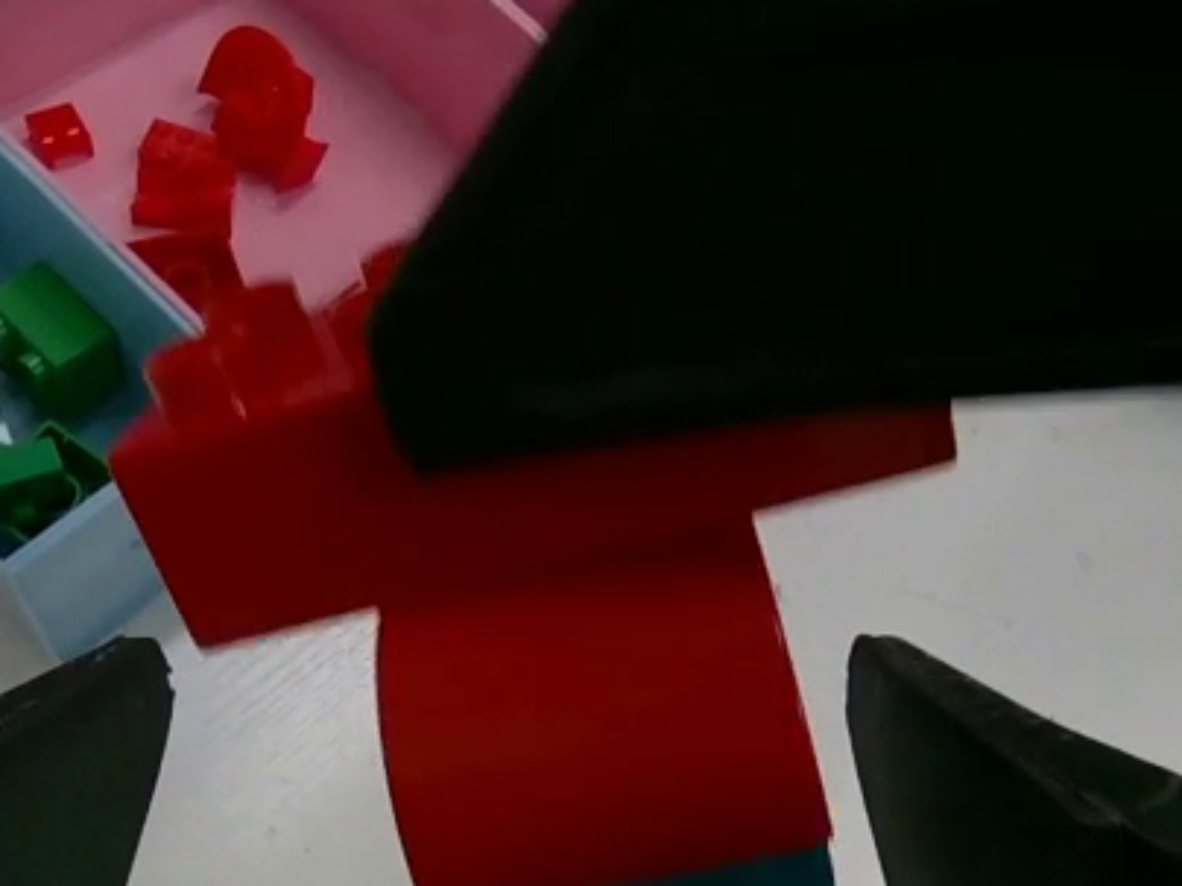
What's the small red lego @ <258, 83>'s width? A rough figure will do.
Approximately 3 centimeters.
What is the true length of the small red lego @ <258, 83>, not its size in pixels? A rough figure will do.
Around 5 centimeters long.
